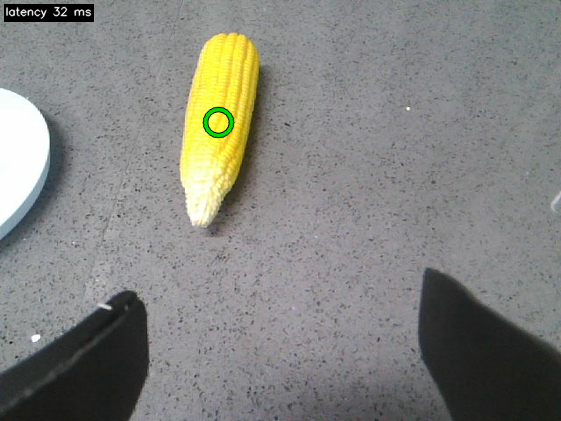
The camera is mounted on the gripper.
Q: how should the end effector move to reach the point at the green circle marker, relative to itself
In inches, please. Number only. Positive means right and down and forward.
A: (-1.8, -0.6, 8.2)
